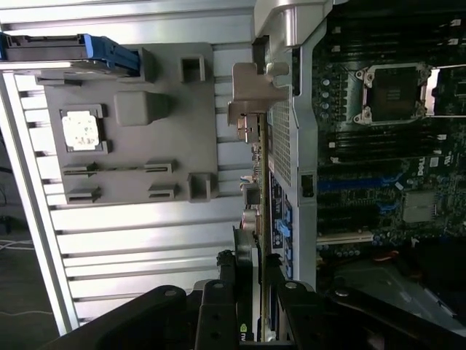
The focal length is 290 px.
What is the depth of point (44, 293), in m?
1.426
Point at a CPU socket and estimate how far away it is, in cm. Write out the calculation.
Location: (394, 87)
Opposite edges: (362, 94), (425, 94)
Apparent span = 425 - 362 = 63 px
Physical span ≈ 8.1 cm
Distance from the camera = focal length * physical span / apparent span = 290 * 8.1 / 63 = 37.3 cm
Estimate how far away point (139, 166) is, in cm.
39.9
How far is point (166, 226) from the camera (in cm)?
42.9
